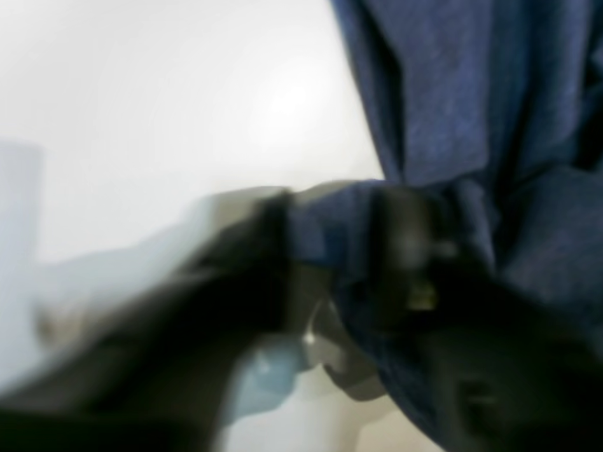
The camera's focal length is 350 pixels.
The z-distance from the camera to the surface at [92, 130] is 0.10 m.
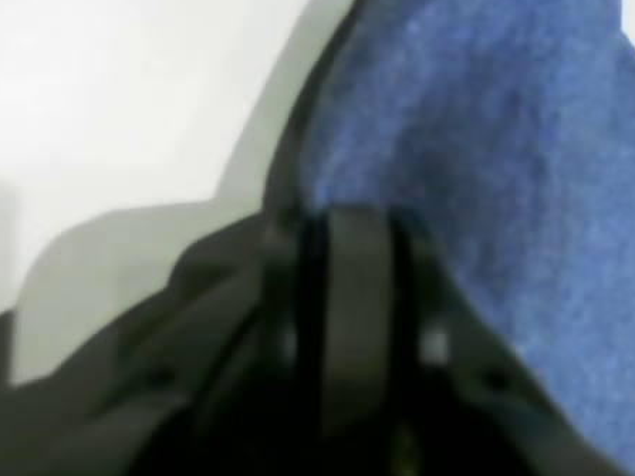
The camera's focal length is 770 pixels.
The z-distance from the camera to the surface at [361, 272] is 0.10 m.
